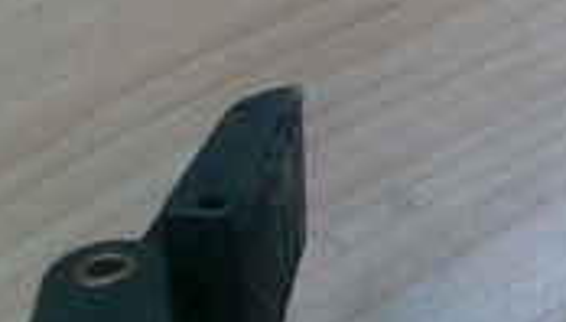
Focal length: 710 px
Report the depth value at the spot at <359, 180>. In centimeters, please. It's about 15.5 cm away.
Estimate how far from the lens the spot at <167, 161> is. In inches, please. 6.6 in, roughly.
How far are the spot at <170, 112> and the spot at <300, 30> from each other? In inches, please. Approximately 1.5 in.
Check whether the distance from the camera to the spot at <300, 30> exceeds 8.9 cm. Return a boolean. True
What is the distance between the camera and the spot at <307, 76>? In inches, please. Roughly 6.7 in from the viewpoint.
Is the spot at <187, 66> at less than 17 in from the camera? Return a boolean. True
